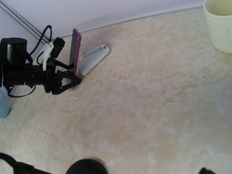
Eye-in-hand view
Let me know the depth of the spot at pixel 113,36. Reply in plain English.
57.2 centimetres.
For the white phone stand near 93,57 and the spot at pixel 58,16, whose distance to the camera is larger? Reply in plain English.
The spot at pixel 58,16.
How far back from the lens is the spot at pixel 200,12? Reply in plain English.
Somewhere near 40.6 centimetres.
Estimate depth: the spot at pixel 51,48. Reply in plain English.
Somewhere near 46.7 centimetres.
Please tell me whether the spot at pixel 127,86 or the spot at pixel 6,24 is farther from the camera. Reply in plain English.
My answer is the spot at pixel 6,24.
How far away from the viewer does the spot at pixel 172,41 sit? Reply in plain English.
Roughly 40.9 centimetres from the viewpoint.
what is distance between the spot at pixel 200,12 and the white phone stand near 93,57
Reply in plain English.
Just about 32.4 centimetres.
